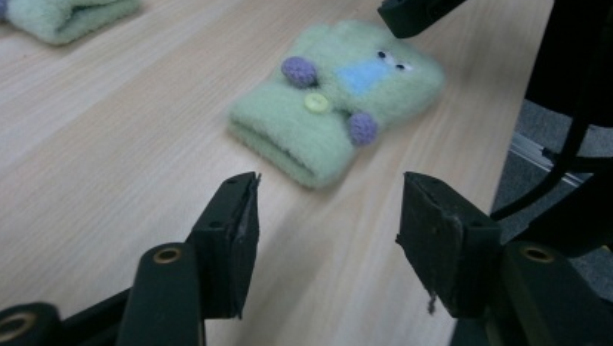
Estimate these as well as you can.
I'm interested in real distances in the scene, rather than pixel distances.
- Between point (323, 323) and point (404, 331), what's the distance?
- Roughly 3.4 centimetres.
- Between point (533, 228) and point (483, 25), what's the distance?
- Roughly 23.7 centimetres.
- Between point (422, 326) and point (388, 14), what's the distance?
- Roughly 14.5 centimetres.
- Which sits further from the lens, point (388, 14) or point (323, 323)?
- Point (388, 14).
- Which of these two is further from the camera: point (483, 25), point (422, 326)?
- Point (483, 25).
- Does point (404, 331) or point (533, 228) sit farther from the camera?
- Point (533, 228).
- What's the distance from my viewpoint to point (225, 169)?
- Roughly 15.1 centimetres.
